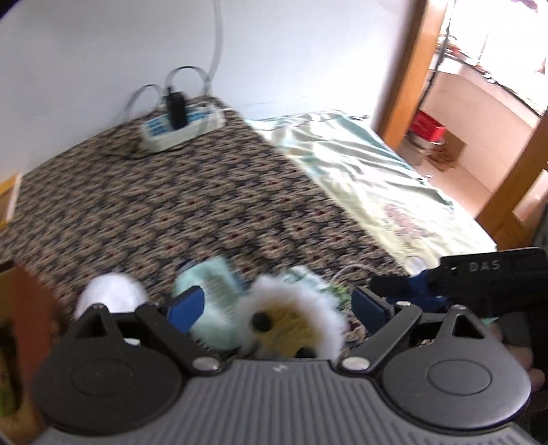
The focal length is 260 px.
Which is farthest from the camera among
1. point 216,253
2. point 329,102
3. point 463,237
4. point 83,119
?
point 329,102

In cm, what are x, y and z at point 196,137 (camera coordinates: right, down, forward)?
(-17.7, -18.5, 48.3)

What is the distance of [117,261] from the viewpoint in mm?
295

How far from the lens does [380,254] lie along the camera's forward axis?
34.4 cm

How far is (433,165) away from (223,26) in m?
2.10

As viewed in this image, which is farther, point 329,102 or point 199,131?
point 329,102

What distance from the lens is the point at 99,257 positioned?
293 mm

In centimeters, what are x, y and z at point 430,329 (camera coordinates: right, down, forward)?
(5.6, 3.8, 7.8)

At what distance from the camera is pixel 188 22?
0.44 m

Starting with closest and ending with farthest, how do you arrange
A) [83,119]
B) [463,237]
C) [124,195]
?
[124,195] → [83,119] → [463,237]

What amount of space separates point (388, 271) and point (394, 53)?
3.787 feet

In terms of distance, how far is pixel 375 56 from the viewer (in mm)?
883

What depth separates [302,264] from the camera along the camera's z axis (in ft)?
1.06

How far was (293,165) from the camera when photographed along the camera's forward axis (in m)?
0.45

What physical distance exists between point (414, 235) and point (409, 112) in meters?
1.17

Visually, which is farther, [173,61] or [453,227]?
[453,227]

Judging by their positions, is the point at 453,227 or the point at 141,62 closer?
the point at 141,62

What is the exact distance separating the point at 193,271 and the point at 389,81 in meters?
1.31

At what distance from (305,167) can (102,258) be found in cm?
50.8

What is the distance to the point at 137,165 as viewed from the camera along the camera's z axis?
0.42 meters

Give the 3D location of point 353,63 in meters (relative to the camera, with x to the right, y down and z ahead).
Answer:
(0.292, -0.668, 0.852)

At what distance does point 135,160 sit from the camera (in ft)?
1.40

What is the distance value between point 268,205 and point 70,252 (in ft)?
1.07
